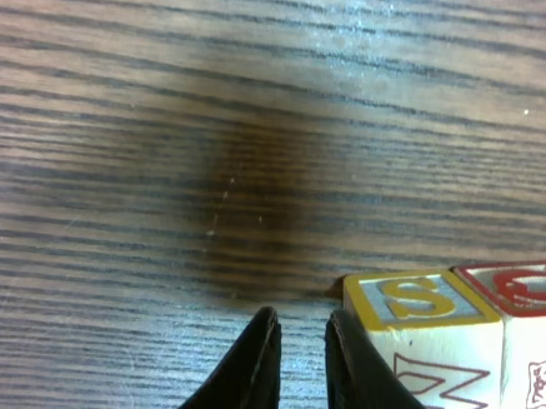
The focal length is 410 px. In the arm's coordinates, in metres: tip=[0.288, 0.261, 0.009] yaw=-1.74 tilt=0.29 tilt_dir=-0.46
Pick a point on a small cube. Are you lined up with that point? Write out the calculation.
Small cube: at (434, 327)
Going straight down, the gripper lands at: (295, 301)
Offset right in the image ~ 0.027 m
Offset up in the image ~ 0.008 m, ignoring height (the point only appears below the landing spot because of the viewpoint)
Image right, in the arm's axes = (cos(yaw), sin(yaw)) = (cos(-1.74), sin(-1.74)) = (-0.168, -0.986)
Image up, in the arm's axes = (-sin(yaw), cos(yaw)) = (0.986, -0.168)
Move = offset right * image right + offset up * image up = 0.027 * (-0.168, -0.986) + 0.008 * (0.986, -0.168) = (0.003, -0.028) m
New position = tip + move = (0.288, 0.261) + (0.003, -0.028) = (0.291, 0.233) m
Distance to move = sqrt(0.003**2 + (-0.028)**2) = 0.028 m
Lined up (within 0.02 m)? 0.028 >= 0.02, so no
